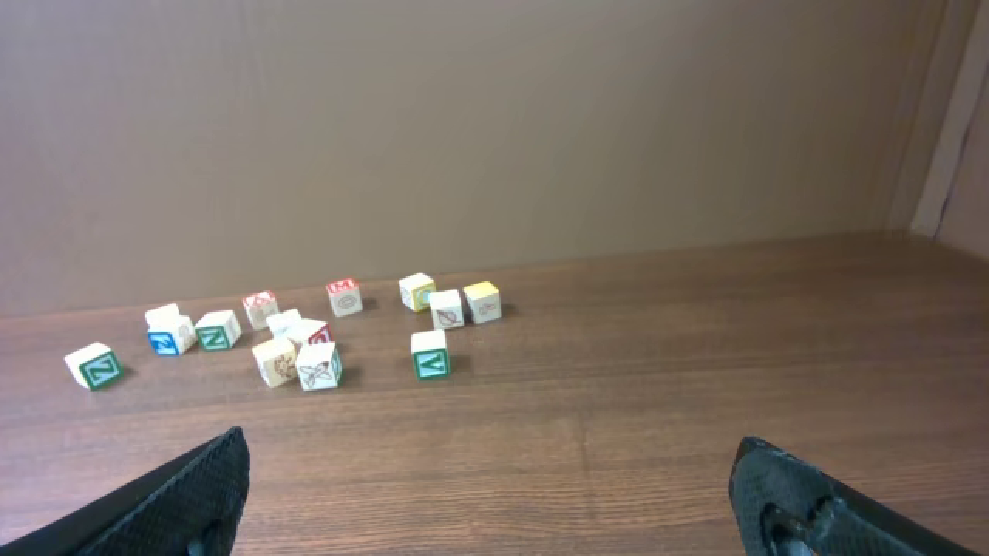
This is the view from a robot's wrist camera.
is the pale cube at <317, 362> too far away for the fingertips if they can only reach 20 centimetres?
yes
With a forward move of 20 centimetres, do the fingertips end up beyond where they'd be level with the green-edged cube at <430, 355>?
no
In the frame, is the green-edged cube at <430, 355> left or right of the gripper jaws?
left
